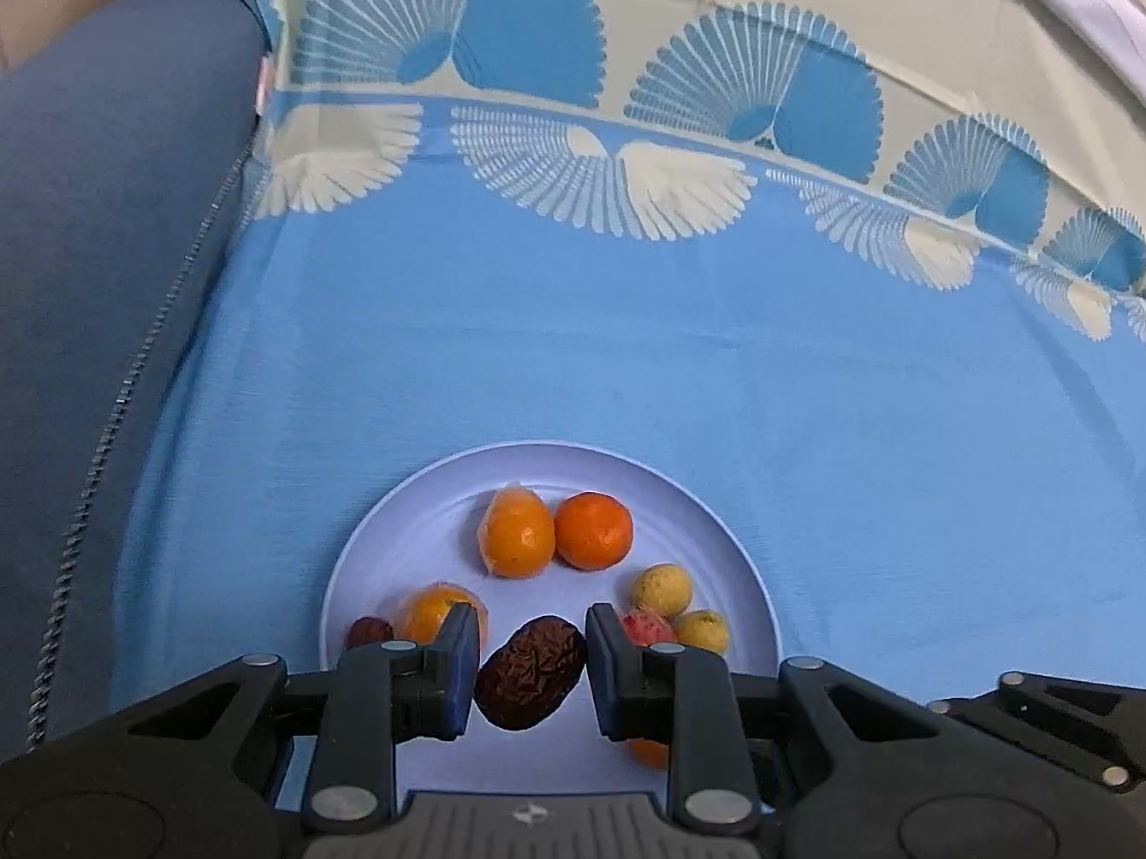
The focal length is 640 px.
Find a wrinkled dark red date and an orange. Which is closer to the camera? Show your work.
Wrinkled dark red date: pixel (532, 674), depth ≈ 13.0 cm
Orange: pixel (594, 531), depth ≈ 28.6 cm
Depths: 13.0 < 28.6
Closer to the camera: wrinkled dark red date
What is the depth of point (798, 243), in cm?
49.6
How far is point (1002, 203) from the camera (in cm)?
56.6
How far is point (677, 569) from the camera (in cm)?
28.4
